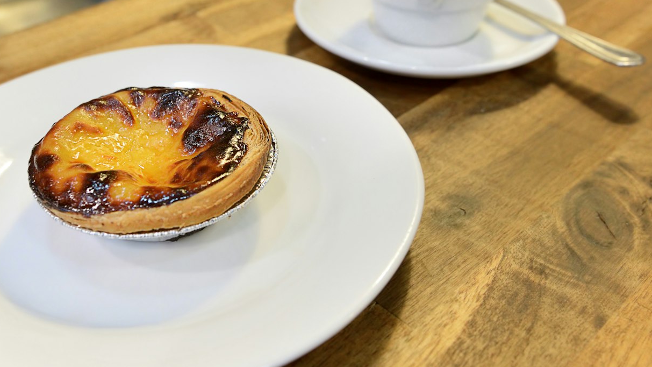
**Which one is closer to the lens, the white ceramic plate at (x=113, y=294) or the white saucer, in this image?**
The white ceramic plate

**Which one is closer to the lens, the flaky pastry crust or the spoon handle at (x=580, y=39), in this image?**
The flaky pastry crust

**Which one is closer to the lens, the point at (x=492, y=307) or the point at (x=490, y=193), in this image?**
The point at (x=492, y=307)

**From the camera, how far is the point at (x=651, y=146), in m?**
0.324 metres

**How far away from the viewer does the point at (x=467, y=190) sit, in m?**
0.302 metres

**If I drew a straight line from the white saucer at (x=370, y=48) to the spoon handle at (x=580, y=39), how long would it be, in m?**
0.098 metres

